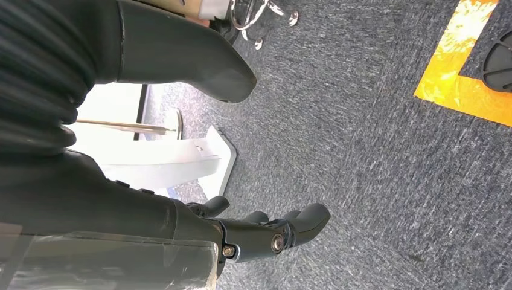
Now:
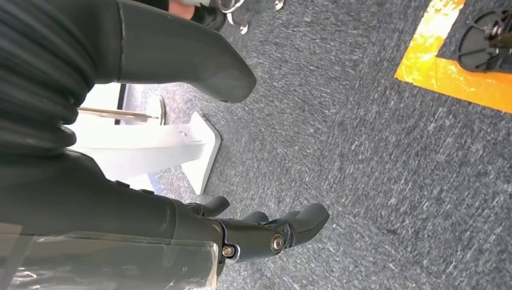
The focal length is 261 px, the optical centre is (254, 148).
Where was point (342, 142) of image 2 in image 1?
[359, 162]
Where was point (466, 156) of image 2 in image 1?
[495, 181]
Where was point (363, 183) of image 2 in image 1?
[382, 204]
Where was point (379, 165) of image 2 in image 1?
[399, 186]
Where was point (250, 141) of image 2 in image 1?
[266, 157]
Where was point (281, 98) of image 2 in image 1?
[296, 114]
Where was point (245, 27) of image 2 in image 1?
[259, 43]
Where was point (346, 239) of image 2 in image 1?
[366, 263]
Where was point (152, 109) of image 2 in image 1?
[169, 121]
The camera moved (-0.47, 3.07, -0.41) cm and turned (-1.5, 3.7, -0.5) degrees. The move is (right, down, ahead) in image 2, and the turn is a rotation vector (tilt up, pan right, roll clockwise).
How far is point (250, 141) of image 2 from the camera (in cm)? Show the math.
Match in image 1: (266, 157)
Lens distortion: small
Without the rotation = (266, 157) rotated by (1.5, -3.7, 0.5) degrees = (249, 150)
Shift in y = 150 − 141 = 9 px, too small to triangulate
Depth by eye ≈ 90.9 cm
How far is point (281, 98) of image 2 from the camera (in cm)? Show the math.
Match in image 1: (296, 114)
Lens distortion: small
Without the rotation = (296, 114) rotated by (1.5, -3.7, 0.5) degrees = (279, 108)
Shift in y = 108 − 98 = 10 px
Pixels from centre = 108 − 148 = -40 px
Depth = (focal length × move down − pixels from centre × move ahead) ÷ shift = (261 × 3.07 − (-40) × (-0.41)) ÷ 10 = (801.27 − 16.4) ÷ 10 = 784.87 ÷ 10 = 78.5 cm
